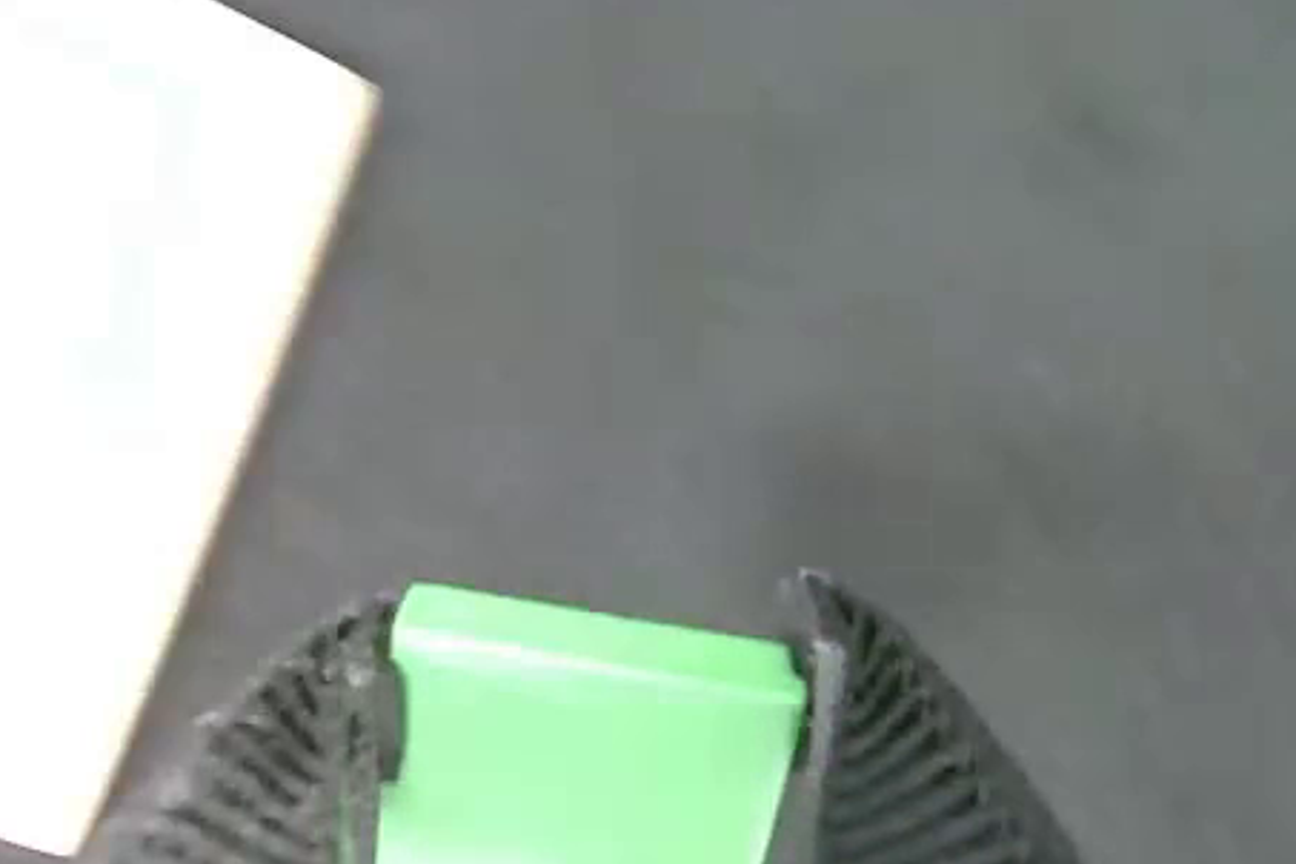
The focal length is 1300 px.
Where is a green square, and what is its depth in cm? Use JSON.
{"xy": [579, 811], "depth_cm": 12.4}
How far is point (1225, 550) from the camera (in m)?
0.199
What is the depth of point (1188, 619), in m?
0.203
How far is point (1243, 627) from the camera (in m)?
0.205
